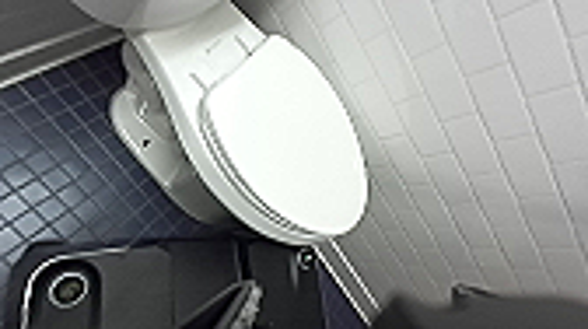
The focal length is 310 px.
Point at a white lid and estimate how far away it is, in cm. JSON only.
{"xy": [278, 124], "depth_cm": 62.8}
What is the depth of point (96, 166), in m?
0.825
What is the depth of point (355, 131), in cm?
83.9
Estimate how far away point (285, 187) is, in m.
0.612
